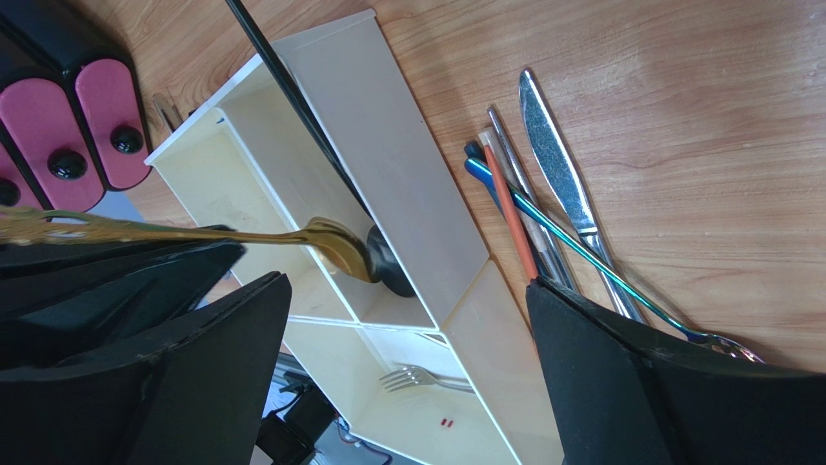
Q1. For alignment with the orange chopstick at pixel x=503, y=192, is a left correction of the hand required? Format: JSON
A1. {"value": false}

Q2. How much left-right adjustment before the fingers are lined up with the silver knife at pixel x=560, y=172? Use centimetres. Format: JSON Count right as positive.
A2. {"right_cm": 8.0}

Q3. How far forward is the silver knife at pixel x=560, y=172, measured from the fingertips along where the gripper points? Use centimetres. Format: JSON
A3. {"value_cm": 7.9}

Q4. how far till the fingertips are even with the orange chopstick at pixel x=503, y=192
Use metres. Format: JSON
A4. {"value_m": 0.081}

